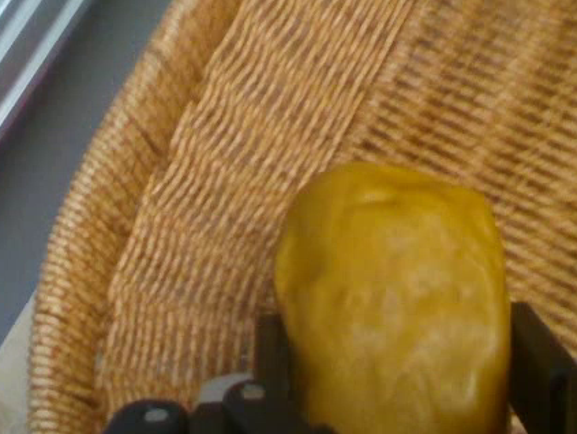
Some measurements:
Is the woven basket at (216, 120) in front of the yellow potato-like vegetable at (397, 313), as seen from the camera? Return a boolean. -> False
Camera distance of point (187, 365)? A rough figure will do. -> 0.25 m.
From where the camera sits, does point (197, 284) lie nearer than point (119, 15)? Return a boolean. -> True
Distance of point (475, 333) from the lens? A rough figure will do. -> 0.16 m.
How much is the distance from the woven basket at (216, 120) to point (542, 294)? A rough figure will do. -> 0.11 m.
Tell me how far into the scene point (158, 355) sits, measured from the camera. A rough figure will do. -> 0.25 m.
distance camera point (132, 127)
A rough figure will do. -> 0.24 m.
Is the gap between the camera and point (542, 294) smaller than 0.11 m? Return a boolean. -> False
